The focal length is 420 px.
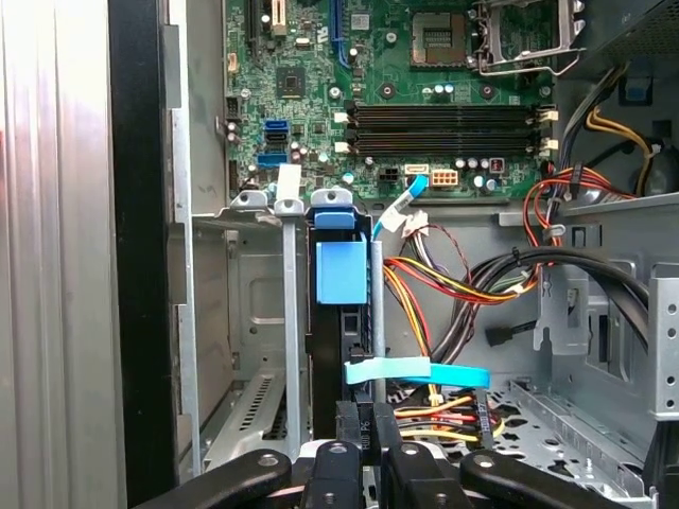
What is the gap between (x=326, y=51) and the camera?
0.309 metres

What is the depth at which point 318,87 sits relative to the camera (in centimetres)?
30.9

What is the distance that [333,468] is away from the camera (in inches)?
4.03

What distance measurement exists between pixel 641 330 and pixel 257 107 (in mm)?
278

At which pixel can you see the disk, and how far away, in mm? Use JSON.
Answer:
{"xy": [340, 318], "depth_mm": 180}

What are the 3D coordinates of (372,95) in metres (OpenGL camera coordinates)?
(0.025, 0.122, -0.310)

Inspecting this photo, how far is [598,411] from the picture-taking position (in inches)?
10.56

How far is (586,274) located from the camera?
0.903 ft

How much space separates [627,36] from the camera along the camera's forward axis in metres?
0.256

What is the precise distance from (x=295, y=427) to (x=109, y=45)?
16.8 centimetres

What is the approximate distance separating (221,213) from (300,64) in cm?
18.3

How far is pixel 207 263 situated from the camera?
0.274 meters

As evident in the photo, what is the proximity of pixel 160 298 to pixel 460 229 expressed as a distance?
239 millimetres

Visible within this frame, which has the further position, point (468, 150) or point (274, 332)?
point (274, 332)

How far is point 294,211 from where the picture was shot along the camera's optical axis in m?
0.172

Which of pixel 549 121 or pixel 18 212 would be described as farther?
pixel 18 212

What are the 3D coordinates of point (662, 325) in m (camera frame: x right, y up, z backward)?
(0.135, -0.027, -0.173)
